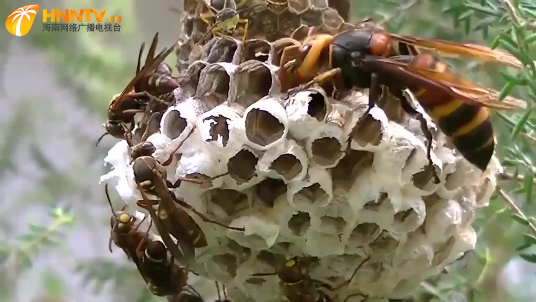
What's the distance from my viewpoint to the hexagonal nest cell at (263, 127)? Answer in a sentence.
It's about 141 mm away.

The hexagonal nest cell at (263, 127) and the empty nest cell at (251, 82): distance? Tell me briefly.
Around 8 mm, point to point.

What's the distance from my viewpoint to the large hornet at (401, 75)? Answer in a sentence.
It's about 140 mm away.

Say the depth of the empty nest cell at (251, 82). Answer in a sentence.
The empty nest cell at (251, 82) sits about 146 mm away.

Pixel (349, 163) from the large hornet at (401, 75), distance? Answer in a sentence.
I'd say 16 mm.

